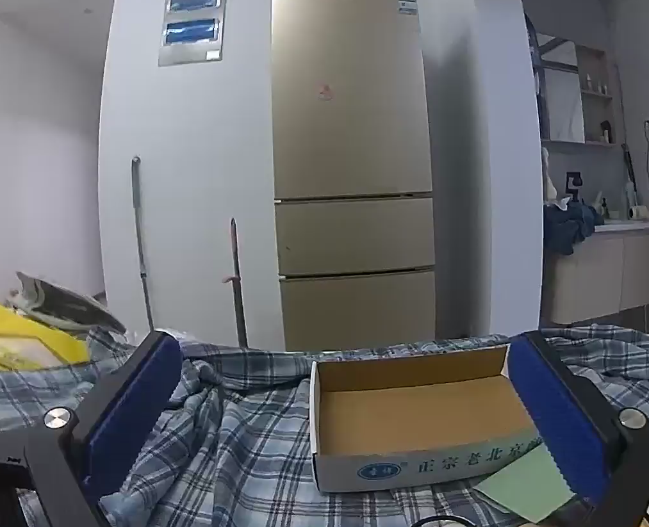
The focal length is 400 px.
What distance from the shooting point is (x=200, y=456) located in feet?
1.012

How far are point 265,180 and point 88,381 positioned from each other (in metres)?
1.434

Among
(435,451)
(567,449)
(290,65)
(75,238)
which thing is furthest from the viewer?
(75,238)

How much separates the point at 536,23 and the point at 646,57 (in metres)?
0.708

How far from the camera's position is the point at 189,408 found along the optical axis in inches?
13.77

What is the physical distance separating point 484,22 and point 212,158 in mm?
1308

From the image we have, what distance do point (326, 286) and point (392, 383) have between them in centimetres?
85.3

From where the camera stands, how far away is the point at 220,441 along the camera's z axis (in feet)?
1.033

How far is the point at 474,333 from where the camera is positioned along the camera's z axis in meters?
1.561

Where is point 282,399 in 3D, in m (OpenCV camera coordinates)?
(-0.050, 0.158, 0.437)

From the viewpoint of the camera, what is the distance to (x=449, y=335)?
176.6 centimetres

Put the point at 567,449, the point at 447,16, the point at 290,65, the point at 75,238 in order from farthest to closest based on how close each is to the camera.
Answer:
1. the point at 75,238
2. the point at 447,16
3. the point at 290,65
4. the point at 567,449

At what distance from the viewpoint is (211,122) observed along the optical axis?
1667 millimetres

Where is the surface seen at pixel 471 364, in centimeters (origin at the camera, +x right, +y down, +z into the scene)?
(17.4, 12.5, 44.0)

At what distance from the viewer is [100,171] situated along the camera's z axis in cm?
167.2

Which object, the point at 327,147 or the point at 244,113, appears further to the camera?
the point at 244,113

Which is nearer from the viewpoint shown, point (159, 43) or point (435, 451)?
point (435, 451)

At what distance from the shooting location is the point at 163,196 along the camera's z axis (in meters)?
1.705

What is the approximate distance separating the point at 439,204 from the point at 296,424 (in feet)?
5.030

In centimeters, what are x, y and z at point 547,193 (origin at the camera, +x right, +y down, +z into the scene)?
(89.4, -26.3, 138.4)

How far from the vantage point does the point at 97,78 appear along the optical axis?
320.0cm

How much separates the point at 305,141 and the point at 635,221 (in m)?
1.550

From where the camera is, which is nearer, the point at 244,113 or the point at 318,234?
the point at 318,234
